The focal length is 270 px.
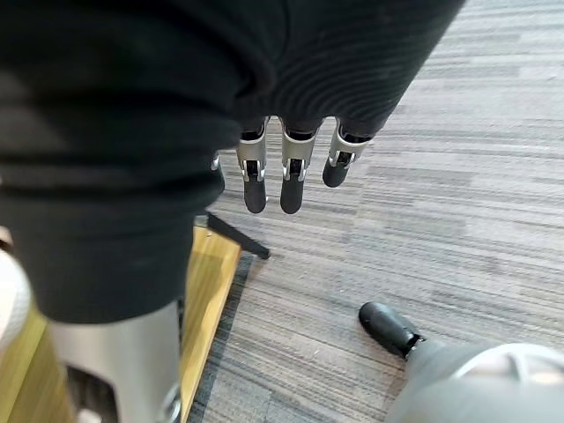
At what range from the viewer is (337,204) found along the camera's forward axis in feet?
2.10

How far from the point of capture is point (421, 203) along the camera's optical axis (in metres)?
0.57

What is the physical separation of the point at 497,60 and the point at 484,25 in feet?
0.38

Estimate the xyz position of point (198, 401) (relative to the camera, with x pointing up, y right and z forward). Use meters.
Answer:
(-0.416, -0.174, 0.616)

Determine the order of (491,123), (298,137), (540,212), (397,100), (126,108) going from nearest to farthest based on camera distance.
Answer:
(126,108)
(397,100)
(298,137)
(540,212)
(491,123)

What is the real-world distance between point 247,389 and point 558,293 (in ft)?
2.00

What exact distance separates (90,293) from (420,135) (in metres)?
0.71

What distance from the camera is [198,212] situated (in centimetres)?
5.9

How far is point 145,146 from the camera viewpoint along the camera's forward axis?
43mm

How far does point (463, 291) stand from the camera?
0.50 m

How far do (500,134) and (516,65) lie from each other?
18.3cm

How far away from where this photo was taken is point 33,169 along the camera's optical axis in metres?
0.04

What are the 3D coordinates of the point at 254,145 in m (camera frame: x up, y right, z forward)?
(0.036, -0.009, 0.126)

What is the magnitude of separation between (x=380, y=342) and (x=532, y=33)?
779 mm

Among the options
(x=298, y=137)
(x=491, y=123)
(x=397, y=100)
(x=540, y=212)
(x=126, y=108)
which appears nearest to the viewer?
(x=126, y=108)

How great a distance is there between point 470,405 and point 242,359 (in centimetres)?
55.5

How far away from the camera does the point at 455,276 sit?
508 mm

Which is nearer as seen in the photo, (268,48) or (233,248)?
(268,48)

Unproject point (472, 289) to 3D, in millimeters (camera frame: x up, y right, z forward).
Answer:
(-126, 366, 492)

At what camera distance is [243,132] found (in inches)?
4.51

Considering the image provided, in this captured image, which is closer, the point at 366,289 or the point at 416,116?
the point at 366,289

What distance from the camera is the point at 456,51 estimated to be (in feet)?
2.14

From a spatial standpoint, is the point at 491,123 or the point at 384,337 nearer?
the point at 384,337
